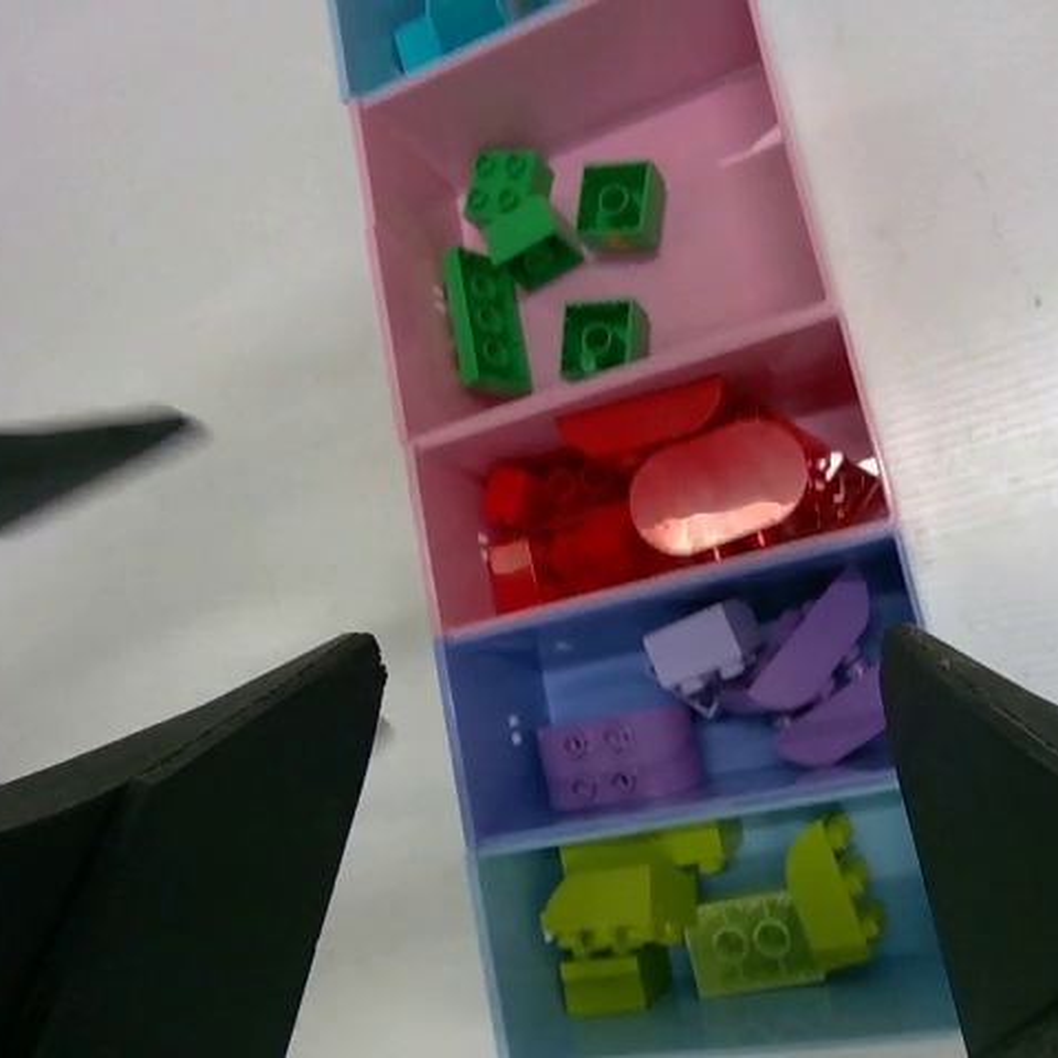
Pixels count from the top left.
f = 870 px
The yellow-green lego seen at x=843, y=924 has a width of 2.6 cm.
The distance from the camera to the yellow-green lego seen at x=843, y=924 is 29.6 cm.
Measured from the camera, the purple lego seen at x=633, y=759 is 31.9 cm away.
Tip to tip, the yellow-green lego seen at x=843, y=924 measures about 4.6 cm.
